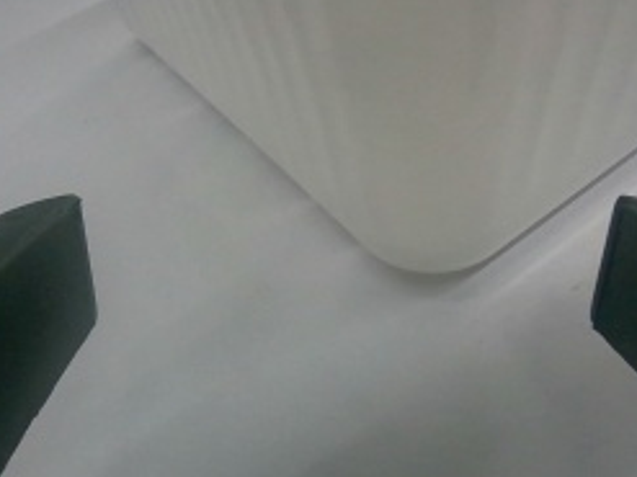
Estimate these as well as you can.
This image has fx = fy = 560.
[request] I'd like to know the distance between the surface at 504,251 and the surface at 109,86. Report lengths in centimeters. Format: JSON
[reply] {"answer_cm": 18.6}
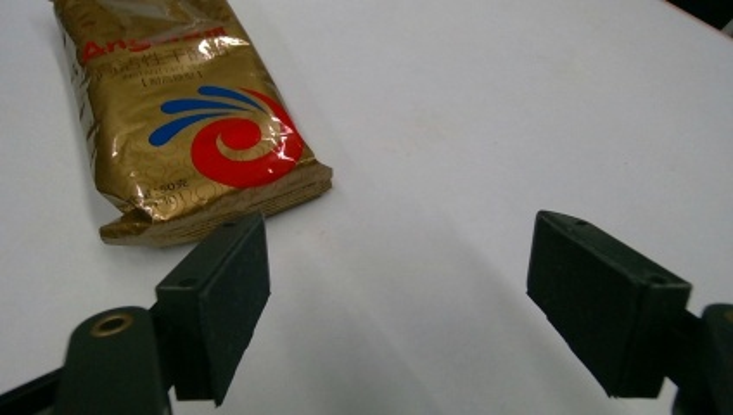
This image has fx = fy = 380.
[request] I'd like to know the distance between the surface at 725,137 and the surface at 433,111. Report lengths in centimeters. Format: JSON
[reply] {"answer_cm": 19.9}
